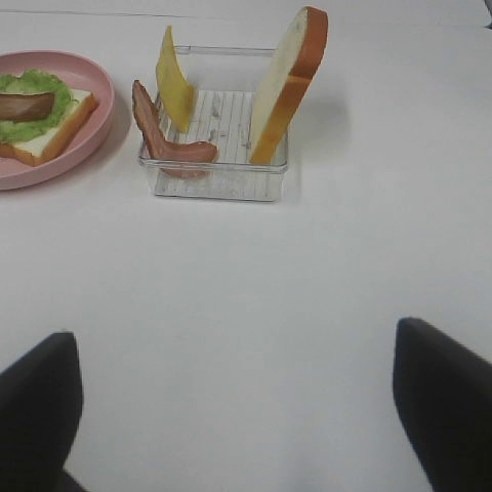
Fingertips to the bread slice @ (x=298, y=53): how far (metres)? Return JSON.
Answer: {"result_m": 0.353}
